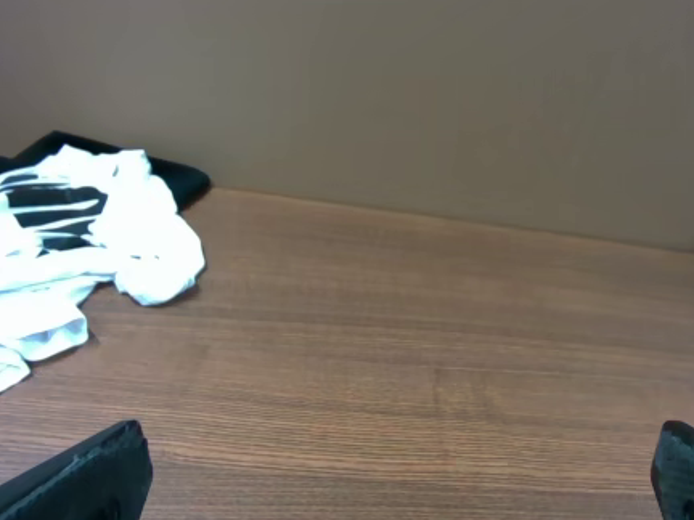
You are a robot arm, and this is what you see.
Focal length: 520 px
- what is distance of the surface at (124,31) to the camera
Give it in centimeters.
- About 53.7 cm.
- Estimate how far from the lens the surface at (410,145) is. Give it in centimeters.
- About 58.5 cm.
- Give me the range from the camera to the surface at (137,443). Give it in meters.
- About 0.096 m.
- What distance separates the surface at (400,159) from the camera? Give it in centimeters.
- About 59.4 cm.
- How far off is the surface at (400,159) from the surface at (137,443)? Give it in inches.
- About 20.8 in.
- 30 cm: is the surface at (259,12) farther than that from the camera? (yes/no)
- Yes.
